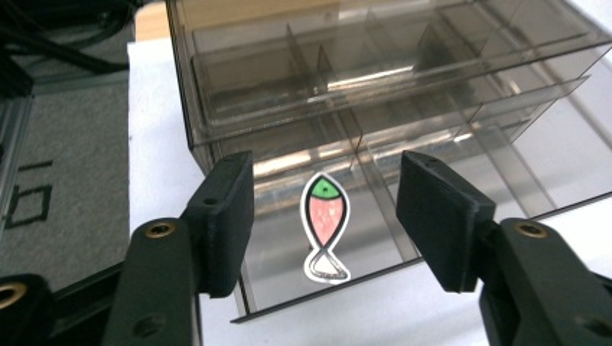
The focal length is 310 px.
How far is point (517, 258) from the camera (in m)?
0.063
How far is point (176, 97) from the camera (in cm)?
28.3
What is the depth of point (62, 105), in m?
1.100
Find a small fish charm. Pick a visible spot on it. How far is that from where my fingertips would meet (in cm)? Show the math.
Where the fingertips would meet: pixel (334, 178), depth ≈ 11.2 cm
Small fish charm: pixel (324, 203), depth ≈ 15.4 cm
Ahead = object depth − fingertip depth = 15.4 − 11.2 = 4.2 cm
Right of the fingertips ≈ -0.1 cm
Down from the fingertips ≈ 1.3 cm
Distance = √(ahead² + right² + down²) = √(4.2² + (-0.1)² + 1.3²) = 4.4 cm
